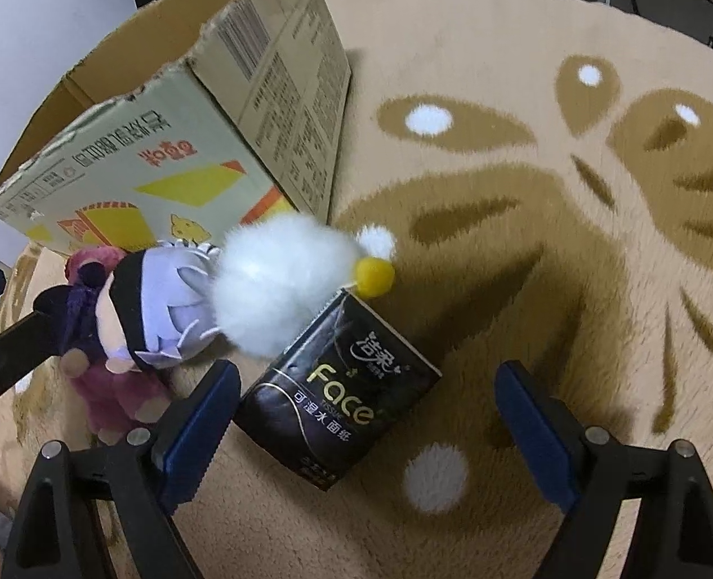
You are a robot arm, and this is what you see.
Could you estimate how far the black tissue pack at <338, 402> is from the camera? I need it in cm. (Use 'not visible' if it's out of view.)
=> approximately 11.2 cm
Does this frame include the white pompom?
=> yes
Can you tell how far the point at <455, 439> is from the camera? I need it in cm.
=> approximately 11.9 cm
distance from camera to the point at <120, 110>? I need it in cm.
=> approximately 7.8 cm
